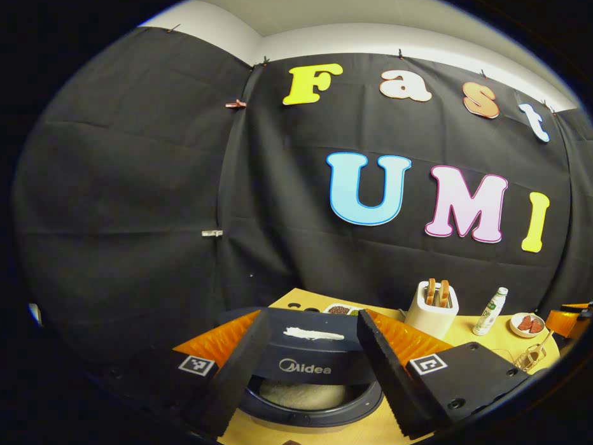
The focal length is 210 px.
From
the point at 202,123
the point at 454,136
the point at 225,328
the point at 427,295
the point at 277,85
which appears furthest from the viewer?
the point at 277,85

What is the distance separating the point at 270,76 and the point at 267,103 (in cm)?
24.1

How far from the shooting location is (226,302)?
950 mm

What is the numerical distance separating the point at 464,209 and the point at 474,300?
441 millimetres

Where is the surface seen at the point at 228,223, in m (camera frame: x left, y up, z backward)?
(0.323, -0.003, -0.929)

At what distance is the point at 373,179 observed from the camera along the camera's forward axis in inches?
28.74

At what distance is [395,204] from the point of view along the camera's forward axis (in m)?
0.703

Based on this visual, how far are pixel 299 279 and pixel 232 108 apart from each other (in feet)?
3.317

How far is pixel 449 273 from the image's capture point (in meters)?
0.609

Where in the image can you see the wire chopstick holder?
(527, 358)

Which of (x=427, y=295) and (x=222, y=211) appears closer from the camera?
(x=427, y=295)

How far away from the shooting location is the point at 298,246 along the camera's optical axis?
2.725 feet

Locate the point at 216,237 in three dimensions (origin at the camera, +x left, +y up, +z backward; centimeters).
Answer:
(38.5, -7.8, -91.5)

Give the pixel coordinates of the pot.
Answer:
[303, 395]

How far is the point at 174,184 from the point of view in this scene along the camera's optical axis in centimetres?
69.5

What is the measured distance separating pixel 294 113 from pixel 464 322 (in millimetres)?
1241

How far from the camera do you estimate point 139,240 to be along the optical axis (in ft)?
1.910

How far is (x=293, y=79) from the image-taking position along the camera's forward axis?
0.810 m

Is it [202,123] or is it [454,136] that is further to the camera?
[202,123]
